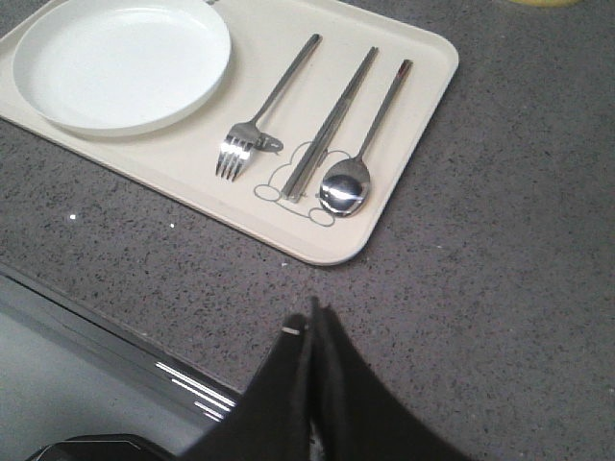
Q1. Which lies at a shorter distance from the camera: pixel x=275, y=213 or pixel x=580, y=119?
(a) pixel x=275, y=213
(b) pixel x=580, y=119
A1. (a)

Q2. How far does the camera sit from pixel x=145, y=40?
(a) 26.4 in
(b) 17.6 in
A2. (b)

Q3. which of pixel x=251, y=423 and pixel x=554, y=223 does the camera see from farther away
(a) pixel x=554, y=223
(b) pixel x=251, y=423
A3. (a)

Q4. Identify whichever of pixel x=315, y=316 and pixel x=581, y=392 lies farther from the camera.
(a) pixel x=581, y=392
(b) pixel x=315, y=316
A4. (a)

